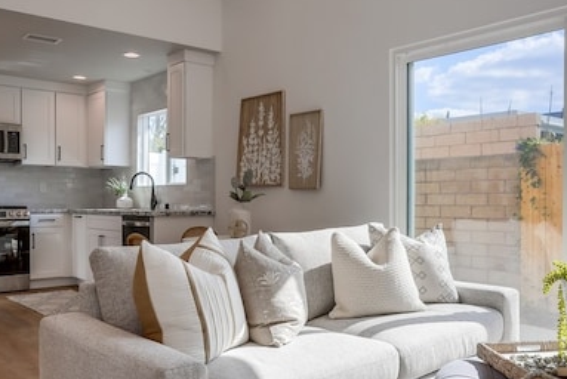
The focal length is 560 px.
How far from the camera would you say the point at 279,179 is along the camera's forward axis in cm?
482

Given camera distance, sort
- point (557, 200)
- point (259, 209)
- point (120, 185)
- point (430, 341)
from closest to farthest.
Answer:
point (430, 341) → point (557, 200) → point (259, 209) → point (120, 185)

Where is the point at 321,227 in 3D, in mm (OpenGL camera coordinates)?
(306, -299, -4415)

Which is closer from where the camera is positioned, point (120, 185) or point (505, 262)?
point (505, 262)

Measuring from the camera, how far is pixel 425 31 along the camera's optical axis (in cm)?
377

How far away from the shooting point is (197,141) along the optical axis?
555cm

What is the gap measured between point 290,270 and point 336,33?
2.52 m

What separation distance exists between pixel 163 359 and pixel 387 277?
4.68ft

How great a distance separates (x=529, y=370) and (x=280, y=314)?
97 cm

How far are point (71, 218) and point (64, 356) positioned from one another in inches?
192

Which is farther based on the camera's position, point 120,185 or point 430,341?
point 120,185

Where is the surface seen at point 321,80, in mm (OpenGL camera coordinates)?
(308, 856, -4471)

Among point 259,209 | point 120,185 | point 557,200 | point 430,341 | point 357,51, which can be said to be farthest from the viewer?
point 120,185

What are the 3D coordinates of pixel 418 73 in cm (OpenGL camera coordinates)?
(96, 82, -398)

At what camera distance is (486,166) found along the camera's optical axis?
11.7 ft

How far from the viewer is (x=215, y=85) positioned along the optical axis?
5631 mm

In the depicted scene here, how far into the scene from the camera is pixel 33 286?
6446mm

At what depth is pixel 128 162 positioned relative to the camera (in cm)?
704

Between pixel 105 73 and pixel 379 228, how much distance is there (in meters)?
4.44

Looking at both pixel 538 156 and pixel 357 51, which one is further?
pixel 357 51

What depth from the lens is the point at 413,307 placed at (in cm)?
278

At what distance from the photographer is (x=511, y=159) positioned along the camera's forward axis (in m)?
3.43

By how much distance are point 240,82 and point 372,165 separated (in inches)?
71.1
